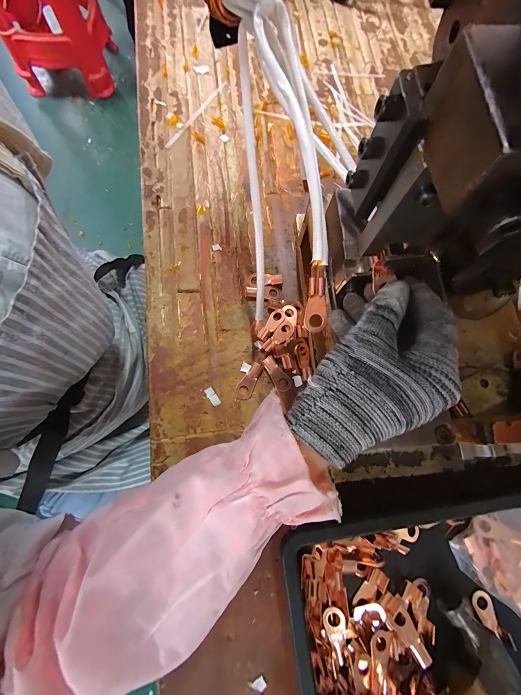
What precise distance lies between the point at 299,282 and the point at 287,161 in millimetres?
188

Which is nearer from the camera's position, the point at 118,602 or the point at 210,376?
the point at 118,602

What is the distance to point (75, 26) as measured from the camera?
3.379ft

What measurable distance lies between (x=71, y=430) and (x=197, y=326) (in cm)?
19.8

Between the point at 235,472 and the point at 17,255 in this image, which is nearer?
the point at 235,472

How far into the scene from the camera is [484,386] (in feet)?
1.001

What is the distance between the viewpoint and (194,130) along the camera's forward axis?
15.42 inches

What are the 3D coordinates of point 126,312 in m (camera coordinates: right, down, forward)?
(-0.198, -0.053, 0.414)

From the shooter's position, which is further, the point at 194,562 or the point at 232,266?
the point at 232,266

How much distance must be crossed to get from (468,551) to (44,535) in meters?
0.356

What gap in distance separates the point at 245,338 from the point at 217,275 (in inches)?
3.39

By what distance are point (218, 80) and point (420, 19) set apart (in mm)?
374

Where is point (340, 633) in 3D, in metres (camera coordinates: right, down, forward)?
(0.067, 0.240, 0.239)

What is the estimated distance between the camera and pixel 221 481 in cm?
15.8

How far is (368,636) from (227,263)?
392 mm

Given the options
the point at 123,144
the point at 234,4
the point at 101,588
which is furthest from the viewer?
the point at 123,144

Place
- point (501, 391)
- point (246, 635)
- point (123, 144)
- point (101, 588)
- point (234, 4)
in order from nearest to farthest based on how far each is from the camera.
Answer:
1. point (101, 588)
2. point (234, 4)
3. point (246, 635)
4. point (501, 391)
5. point (123, 144)

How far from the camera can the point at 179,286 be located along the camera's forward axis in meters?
0.334

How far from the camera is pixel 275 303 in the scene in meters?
0.328

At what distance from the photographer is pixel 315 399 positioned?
15.5 cm

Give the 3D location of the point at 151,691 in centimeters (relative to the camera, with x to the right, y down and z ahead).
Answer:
(-29.7, 93.1, 77.3)

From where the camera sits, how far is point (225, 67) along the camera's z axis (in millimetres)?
422

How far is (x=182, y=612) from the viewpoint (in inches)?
5.98
